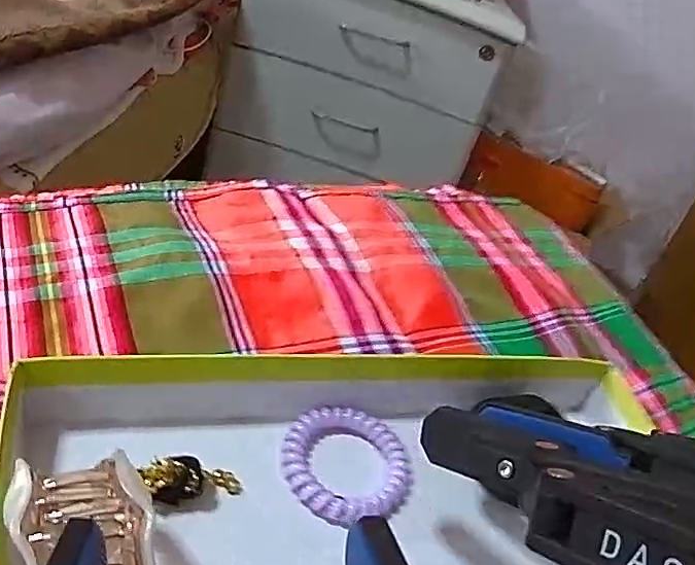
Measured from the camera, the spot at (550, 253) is 18 inches away.
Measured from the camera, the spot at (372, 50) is 34 inches away.
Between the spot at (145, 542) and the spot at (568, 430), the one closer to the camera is the spot at (145, 542).
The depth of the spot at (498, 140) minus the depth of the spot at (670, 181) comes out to -7 inches.
